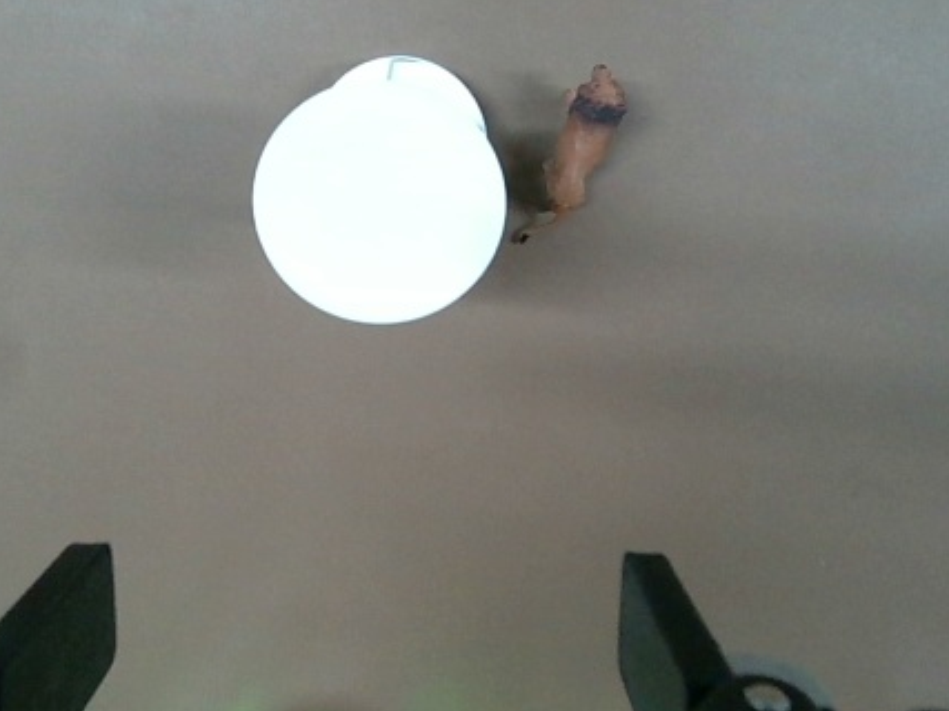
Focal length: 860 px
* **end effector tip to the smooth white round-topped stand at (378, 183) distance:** 24.7 cm.
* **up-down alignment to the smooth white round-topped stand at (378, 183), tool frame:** 8.4 cm up.
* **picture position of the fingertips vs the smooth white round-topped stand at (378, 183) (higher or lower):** Lower.
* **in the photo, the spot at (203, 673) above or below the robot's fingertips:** Below.
